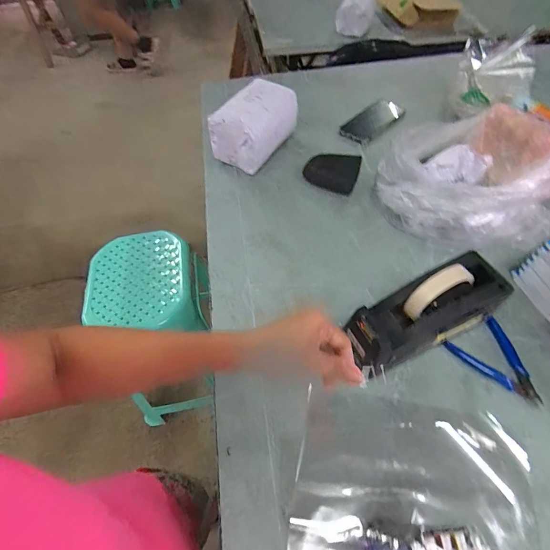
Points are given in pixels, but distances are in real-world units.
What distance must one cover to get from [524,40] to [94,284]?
3.977 ft

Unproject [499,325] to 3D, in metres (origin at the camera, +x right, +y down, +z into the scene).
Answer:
(0.318, 0.071, 0.480)

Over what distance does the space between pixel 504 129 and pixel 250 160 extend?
475 mm

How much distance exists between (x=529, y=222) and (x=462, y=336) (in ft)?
0.796

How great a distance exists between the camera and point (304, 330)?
0.334 metres

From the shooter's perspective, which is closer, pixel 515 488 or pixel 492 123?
pixel 515 488

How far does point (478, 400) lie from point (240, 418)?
0.304 metres

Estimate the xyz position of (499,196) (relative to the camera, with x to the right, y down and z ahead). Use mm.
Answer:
(344, -120, 520)

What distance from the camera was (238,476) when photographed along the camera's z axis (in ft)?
1.304

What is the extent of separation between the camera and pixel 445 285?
0.398 metres

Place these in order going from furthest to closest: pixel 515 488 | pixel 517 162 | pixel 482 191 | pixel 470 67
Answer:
1. pixel 470 67
2. pixel 517 162
3. pixel 482 191
4. pixel 515 488

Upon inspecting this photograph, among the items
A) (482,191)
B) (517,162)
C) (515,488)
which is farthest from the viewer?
(517,162)

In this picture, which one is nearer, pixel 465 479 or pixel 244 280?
pixel 465 479

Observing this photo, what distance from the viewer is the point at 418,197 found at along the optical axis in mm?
564

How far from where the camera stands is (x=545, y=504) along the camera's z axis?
367mm

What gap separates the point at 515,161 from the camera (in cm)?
61.6

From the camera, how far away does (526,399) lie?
1.417 ft

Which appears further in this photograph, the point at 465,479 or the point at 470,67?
the point at 470,67

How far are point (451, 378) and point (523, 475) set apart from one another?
0.121 m

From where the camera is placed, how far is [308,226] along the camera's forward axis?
62.8 centimetres

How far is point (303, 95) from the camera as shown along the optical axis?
95.4cm

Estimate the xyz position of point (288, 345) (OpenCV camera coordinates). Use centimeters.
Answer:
(1.3, 7.0, 33.7)

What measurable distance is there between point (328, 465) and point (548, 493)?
240mm
